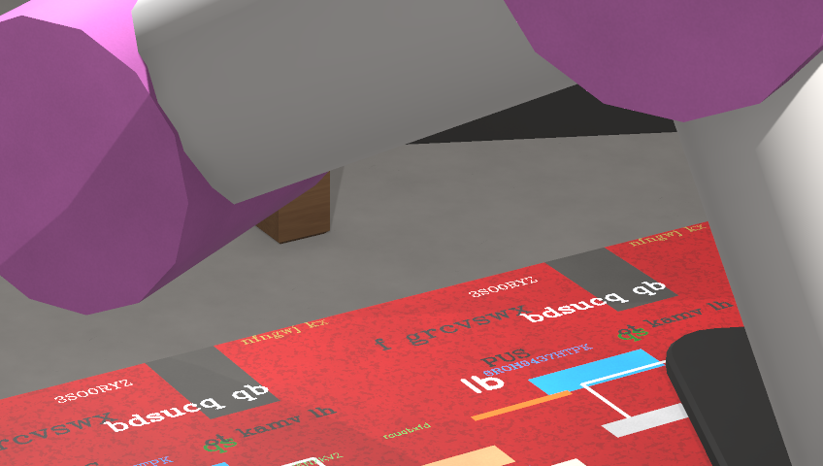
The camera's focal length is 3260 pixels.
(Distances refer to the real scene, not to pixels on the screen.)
pixel 723,164 → pixel 806,14 length: 0.06 metres
larger camera distance pixel 240,113 or pixel 718,372: pixel 718,372
pixel 740,367 minus pixel 723,164 depth: 0.47 metres
